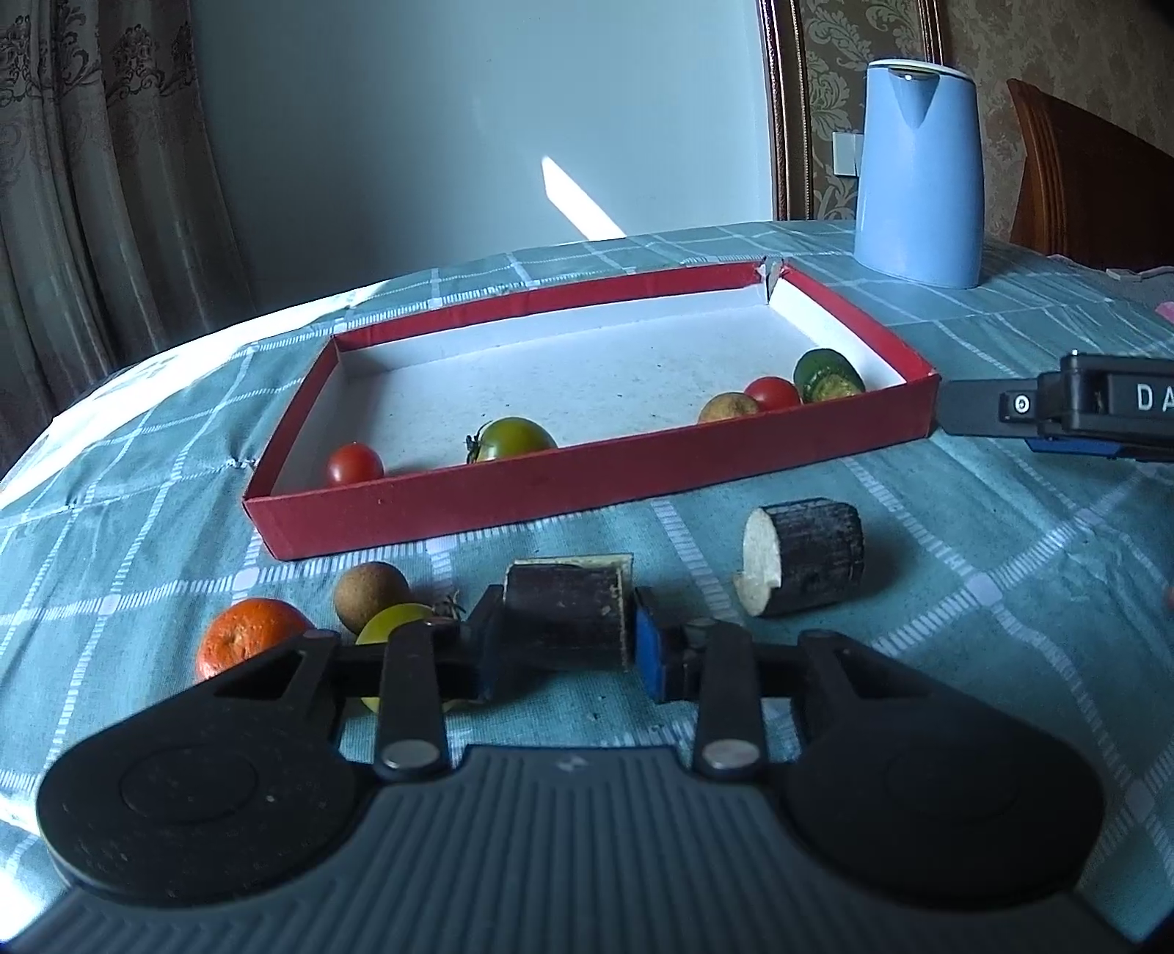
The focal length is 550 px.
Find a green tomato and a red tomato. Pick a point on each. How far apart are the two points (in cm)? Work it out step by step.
Green tomato: at (511, 435), depth ~ 20.7 cm
Red tomato: at (352, 465), depth ~ 22.4 cm
Offset across the image ~ 7.3 cm
Depth offset = 22.4 - 20.7 = 1.7 cm
Distance = sqrt(offset across the image**2 + depth offset**2) = sqrt(7.3**2 + 1.7**2) = 7.5 cm
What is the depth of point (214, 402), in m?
0.362
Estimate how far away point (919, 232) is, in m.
0.413
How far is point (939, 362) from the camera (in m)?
0.290
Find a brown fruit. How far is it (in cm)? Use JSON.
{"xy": [368, 588], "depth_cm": 16.4}
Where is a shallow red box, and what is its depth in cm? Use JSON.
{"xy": [617, 365], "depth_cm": 31.6}
